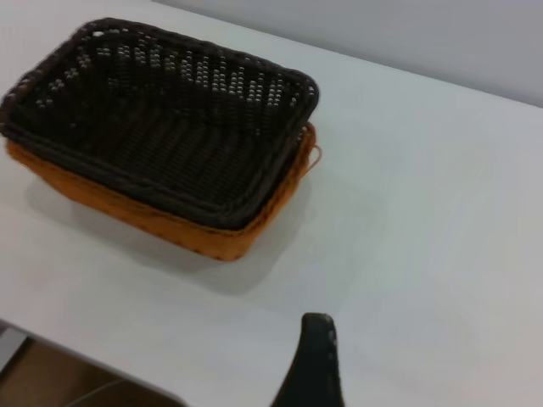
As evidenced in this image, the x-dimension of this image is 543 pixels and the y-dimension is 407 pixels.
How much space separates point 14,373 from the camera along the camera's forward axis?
1.056 m

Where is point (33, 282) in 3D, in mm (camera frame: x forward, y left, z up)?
(536, 240, -77)

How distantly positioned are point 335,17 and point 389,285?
40.8 cm

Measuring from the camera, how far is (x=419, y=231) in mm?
589

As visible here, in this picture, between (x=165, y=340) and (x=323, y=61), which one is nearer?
(x=165, y=340)

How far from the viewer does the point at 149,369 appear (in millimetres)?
487

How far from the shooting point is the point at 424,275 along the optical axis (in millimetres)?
556

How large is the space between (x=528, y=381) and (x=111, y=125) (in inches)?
21.27

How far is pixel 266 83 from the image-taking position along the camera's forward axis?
569mm

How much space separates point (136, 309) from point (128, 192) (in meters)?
0.123

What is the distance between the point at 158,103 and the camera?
0.666 metres

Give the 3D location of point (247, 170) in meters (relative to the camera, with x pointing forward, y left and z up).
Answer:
(0.615, 0.023, 0.045)

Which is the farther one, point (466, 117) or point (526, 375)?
point (466, 117)

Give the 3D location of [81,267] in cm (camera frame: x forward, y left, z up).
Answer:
(54.8, 19.6, -6.3)

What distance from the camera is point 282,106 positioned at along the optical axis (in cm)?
58.0

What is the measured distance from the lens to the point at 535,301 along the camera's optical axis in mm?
544

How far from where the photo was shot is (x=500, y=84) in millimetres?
734

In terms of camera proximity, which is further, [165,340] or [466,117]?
[466,117]

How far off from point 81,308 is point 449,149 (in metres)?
0.476

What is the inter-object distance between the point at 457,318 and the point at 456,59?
0.382 m

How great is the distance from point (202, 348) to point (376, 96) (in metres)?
0.420
